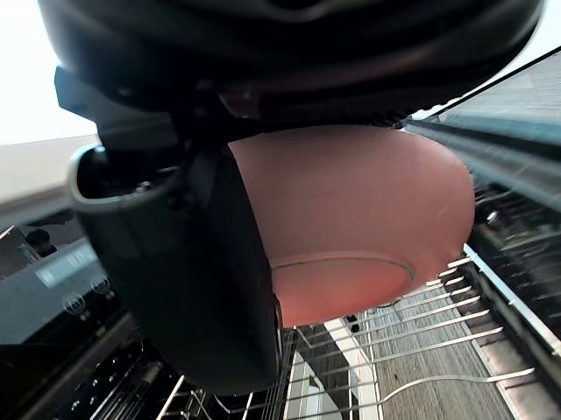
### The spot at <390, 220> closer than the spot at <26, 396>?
yes

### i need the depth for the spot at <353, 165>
8.7 cm

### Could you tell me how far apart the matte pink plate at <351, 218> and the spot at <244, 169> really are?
3.9 cm

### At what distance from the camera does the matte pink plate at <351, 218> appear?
9.0 cm

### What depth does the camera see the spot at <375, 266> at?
9.8 cm

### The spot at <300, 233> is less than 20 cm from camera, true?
yes

